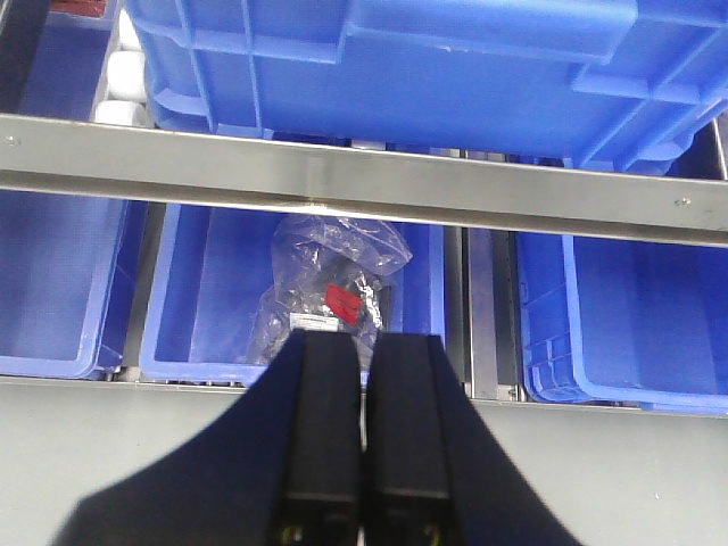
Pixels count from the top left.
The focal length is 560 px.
Say which is more distant from the camera: the point at (622,390) or the point at (418,181).
the point at (622,390)
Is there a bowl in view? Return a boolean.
false
Where in the image do you see a shelf rail, and how far from the camera (in centimeters)?
(364,183), 33.7 centimetres
For the point at (151,490) and the point at (332,152), which is farther from the camera?
the point at (332,152)
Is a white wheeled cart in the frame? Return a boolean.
false
